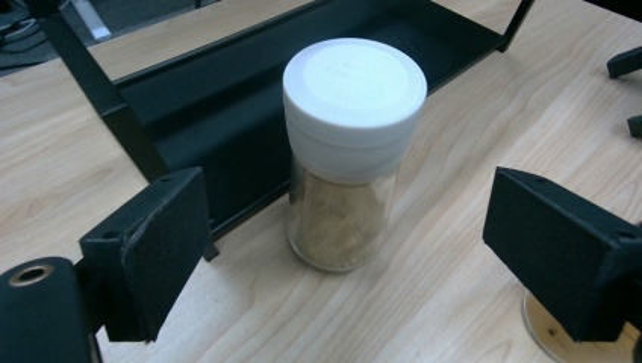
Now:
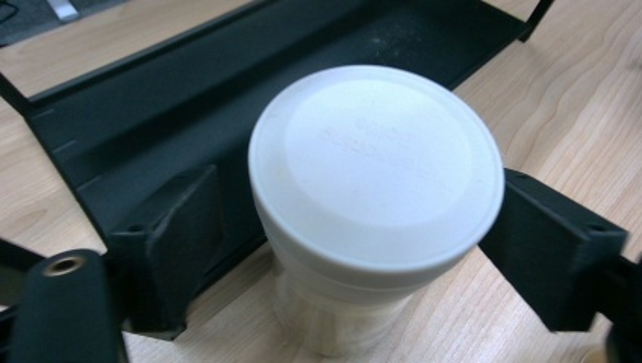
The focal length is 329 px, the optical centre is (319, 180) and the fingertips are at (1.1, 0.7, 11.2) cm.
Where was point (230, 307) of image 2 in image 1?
[254, 241]
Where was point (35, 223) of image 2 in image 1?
[104, 178]
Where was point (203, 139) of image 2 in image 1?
[233, 119]
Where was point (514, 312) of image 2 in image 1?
[478, 253]
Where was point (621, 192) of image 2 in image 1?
[576, 169]
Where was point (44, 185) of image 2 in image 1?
[109, 151]
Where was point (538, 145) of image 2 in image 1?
[508, 132]
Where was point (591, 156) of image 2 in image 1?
[553, 141]
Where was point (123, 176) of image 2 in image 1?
[173, 143]
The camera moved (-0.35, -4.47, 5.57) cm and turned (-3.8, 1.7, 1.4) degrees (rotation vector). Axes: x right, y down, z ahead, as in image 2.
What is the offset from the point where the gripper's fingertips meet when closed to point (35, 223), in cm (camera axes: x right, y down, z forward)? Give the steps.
In image 1: (104, 178)
Lens distortion: small
With the camera's turn undone = (104, 178) rotated by (3.8, -1.7, -1.4) degrees = (89, 161)
Disparity in y = 161 - 223 = -62 px
Pixels from centre = 161 - 180 = -19 px
Depth = (focal length · move down - pixels from centre · move ahead) / disparity = (329 · (-4.47) - (-19) · 5.57) / (-62) = (-1470.63 - (-105.83)) / (-62) = -1364.8 / (-62) = 22.0 cm
Right of the camera ≈ -19.2 cm
Down from the camera ≈ 2.8 cm
Offset = (right, down, depth) - fingertips = (-19.2, 2.8, 22.0) - (1.1, 0.7, 11.2) = (-20.3, 2.1, 10.8) cm
Between the fingers? no
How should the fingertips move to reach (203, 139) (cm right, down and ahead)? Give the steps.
In image 1: (233, 119)
Lens distortion: small
With the camera's turn undone = (233, 119) rotated by (3.8, -1.7, -1.4) degrees = (219, 98)
Disparity in y = 98 - 139 = -41 px
Pixels from centre = 98 - 180 = -82 px
Depth = (focal length · move down - pixels from centre · move ahead) / disparity = (329 · (-4.47) - (-82) · 5.57) / (-41) = (-1470.63 - (-456.74)) / (-41) = -1013.89 / (-41) = 24.7 cm
Right of the camera = (x - centre x) · depth / focal length = (203 - 319) · 24.7 / 329 = -8.7 cm
Down from the camera = (y - centre y) · depth / focal length = (139 - 180) · 24.7 / 329 = -3.1 cm
Offset = (right, down, depth) - fingertips = (-8.7, -3.1, 24.7) - (1.1, 0.7, 11.2) = (-9.8, -3.8, 13.5) cm
Between the fingers? no
